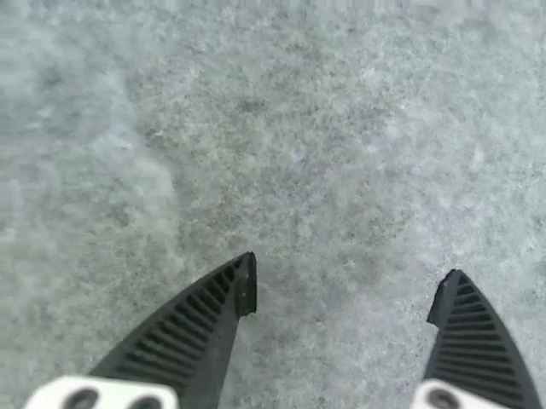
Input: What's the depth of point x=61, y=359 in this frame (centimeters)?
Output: 11.8
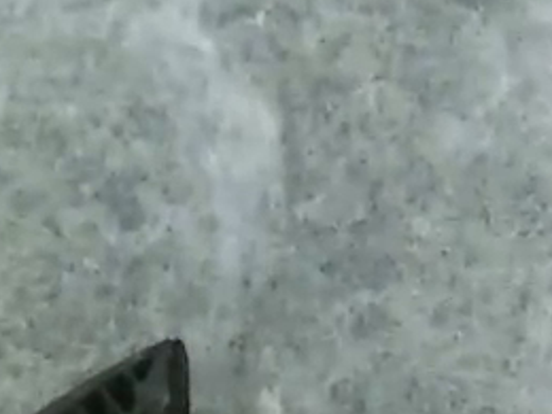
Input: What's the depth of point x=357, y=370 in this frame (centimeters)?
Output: 13.7
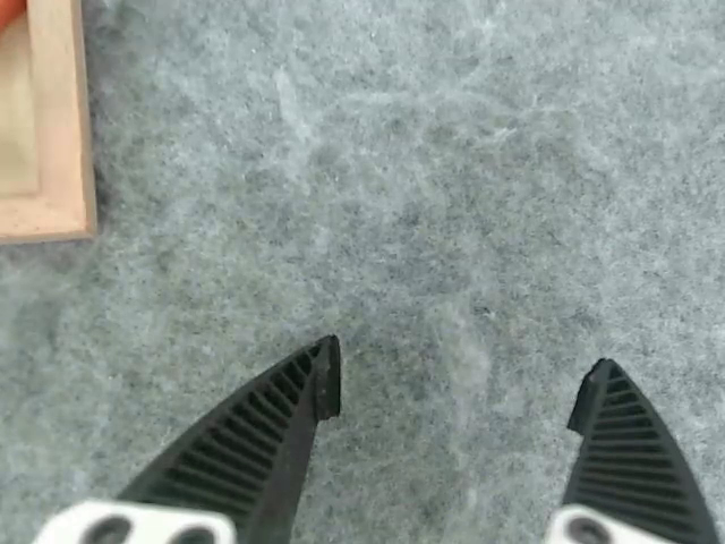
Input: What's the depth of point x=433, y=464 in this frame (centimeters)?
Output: 14.5
